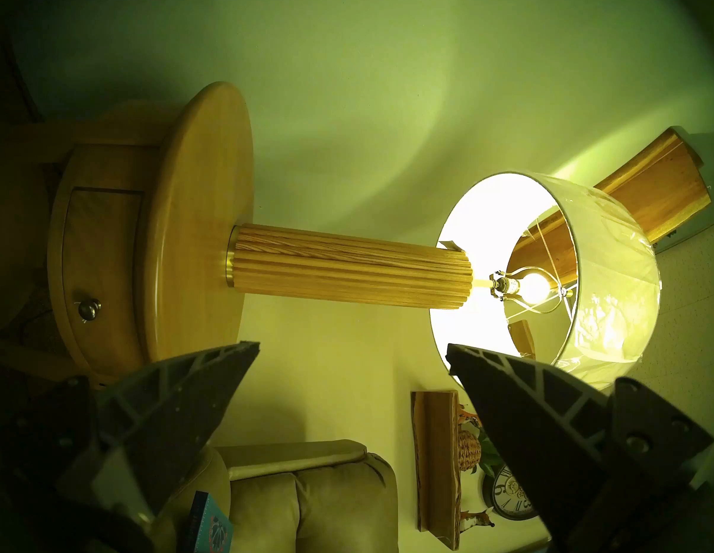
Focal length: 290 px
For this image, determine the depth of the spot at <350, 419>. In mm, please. 1189 millimetres
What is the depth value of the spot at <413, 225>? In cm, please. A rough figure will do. 105 centimetres
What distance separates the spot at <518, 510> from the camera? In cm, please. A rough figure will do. 119 centimetres
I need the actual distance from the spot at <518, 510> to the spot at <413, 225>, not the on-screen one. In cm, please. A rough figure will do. 146 centimetres
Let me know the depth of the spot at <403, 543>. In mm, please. 1055 millimetres
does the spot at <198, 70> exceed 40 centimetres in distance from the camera yep
